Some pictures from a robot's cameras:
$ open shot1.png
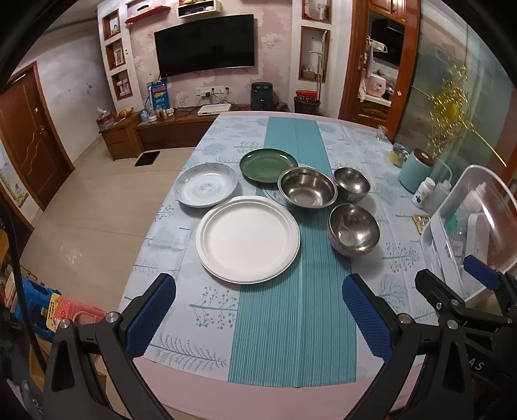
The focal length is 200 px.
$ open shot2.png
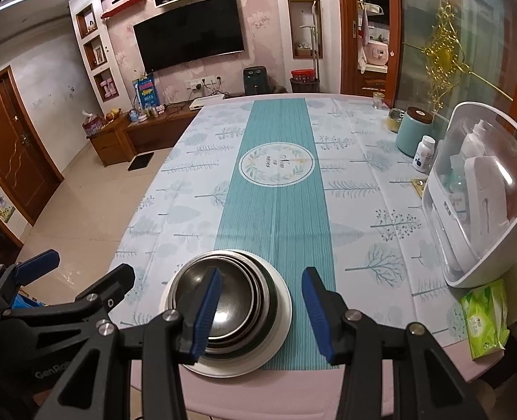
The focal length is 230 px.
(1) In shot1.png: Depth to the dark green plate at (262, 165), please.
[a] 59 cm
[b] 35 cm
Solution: a
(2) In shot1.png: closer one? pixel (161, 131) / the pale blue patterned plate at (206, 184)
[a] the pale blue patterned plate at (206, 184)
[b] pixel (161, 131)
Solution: a
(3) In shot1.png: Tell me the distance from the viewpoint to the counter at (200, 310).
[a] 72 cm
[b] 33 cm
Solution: b
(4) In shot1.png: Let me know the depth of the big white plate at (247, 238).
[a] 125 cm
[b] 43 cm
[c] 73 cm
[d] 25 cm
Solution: b
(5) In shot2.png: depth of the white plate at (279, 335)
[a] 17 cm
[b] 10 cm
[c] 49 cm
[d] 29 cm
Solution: d
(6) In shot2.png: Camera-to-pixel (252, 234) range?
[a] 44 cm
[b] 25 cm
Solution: a
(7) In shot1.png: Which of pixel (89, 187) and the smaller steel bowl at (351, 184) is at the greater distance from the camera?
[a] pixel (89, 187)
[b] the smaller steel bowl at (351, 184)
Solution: a
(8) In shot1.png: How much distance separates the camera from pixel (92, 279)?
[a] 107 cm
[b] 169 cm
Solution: a
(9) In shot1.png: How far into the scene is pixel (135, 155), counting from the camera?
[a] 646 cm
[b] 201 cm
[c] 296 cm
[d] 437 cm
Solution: b
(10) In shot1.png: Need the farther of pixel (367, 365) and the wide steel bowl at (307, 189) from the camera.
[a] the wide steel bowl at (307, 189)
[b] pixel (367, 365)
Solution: a
